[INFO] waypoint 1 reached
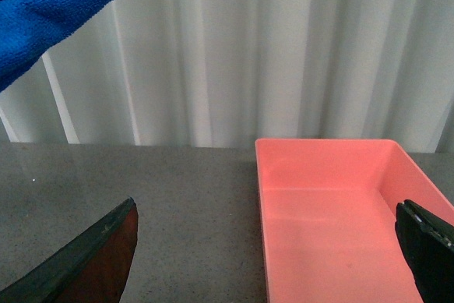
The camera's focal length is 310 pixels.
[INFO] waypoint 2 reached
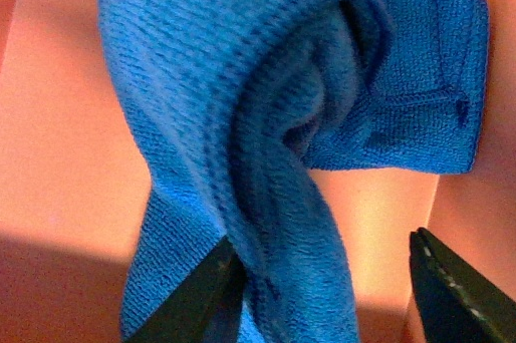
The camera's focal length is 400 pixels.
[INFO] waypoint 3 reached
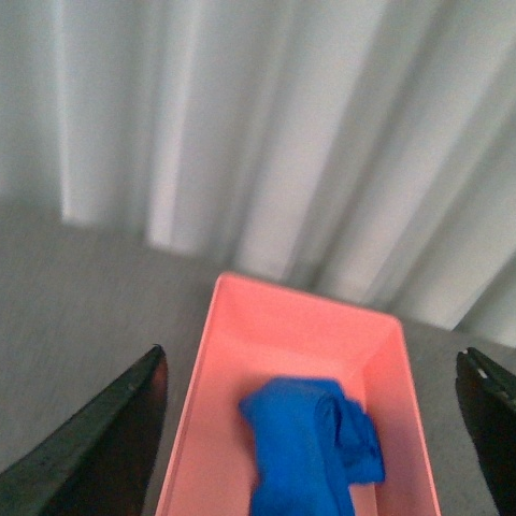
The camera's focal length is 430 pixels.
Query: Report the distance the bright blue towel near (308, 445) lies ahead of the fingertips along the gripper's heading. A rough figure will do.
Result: To be level with the bright blue towel near (308, 445), the gripper must still advance 0.20 meters.
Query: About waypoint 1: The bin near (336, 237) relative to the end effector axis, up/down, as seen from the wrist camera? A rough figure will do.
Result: The up/down offset of the bin near (336, 237) from the tool axis, in the gripper frame, is 0.30 meters down.
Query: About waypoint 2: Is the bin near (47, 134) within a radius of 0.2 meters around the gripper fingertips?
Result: yes
